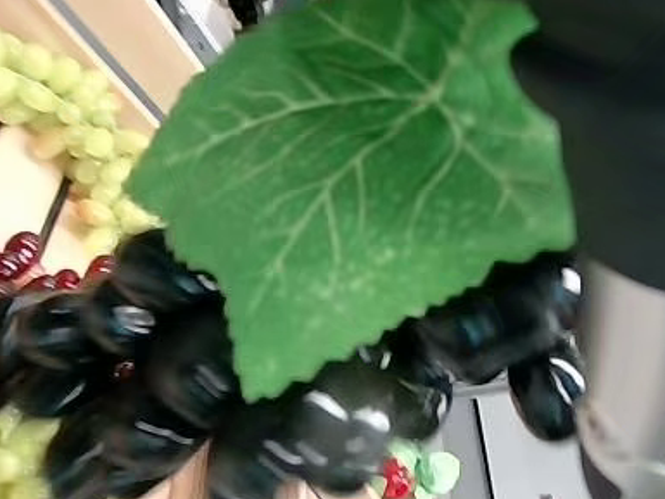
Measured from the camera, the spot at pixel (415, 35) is 9.9 centimetres away.
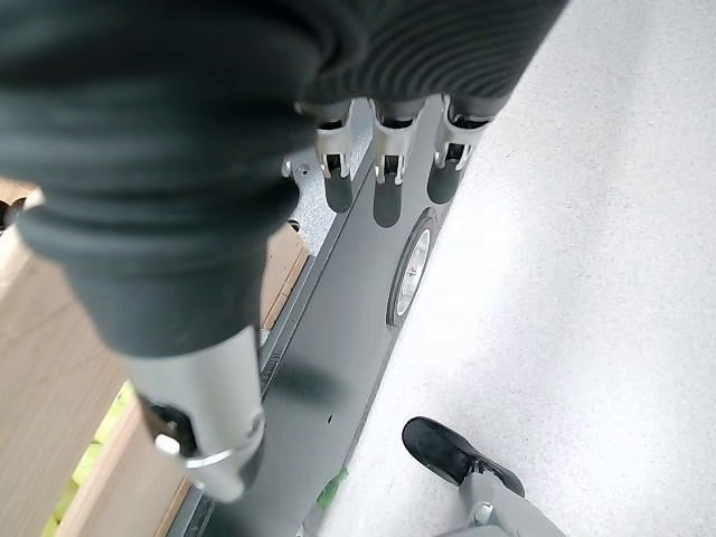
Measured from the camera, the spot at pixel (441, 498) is 58.4 centimetres away.
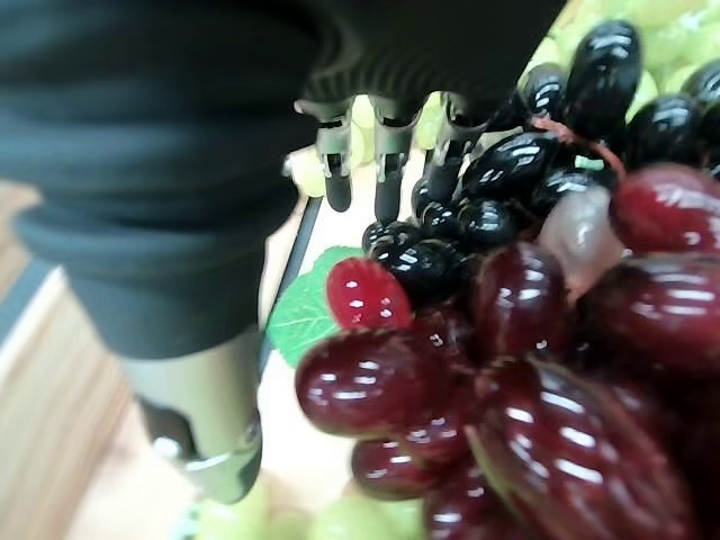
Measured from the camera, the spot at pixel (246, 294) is 6.4 centimetres away.
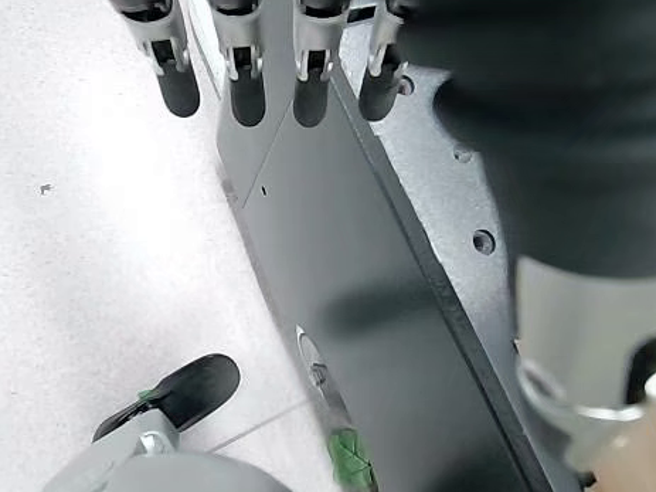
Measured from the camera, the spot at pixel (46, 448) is 49.8 centimetres away.
